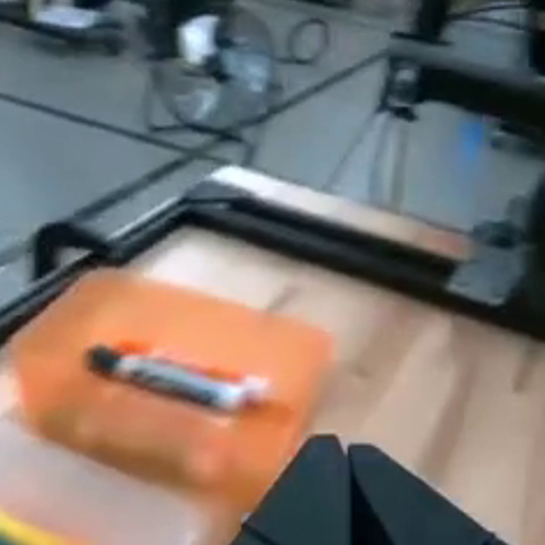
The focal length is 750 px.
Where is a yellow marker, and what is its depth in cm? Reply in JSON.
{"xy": [38, 543], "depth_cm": 39.9}
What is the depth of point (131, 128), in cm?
358.5
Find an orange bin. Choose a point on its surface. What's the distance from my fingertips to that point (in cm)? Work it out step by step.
Where the fingertips would meet: at (354, 474), depth ≈ 11.0 cm
Orange bin: at (198, 448), depth ≈ 47.5 cm
Forward = object depth - fingertip depth = 47.5 - 11.0 = 36.5 cm
Right of the fingertips ≈ -6.5 cm
Down from the fingertips ≈ 4.7 cm
Distance = √(forward² + right² + down²) = √(36.5² + (-6.5)² + 4.7²) = 37.4 cm
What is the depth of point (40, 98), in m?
3.757
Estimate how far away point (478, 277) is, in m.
0.730
